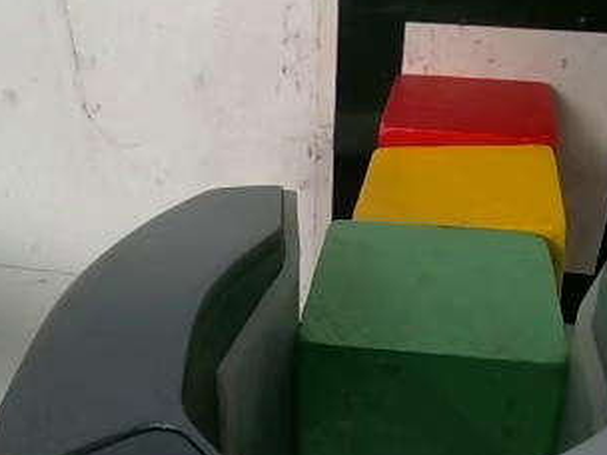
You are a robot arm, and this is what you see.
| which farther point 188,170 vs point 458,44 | point 188,170 |
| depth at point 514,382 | 10.4 cm |
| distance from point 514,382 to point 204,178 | 15.8 cm |
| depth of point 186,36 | 22.5 cm |
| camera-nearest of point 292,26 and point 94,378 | point 94,378 |
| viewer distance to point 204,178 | 24.6 cm |
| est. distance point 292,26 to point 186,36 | 3.1 cm |
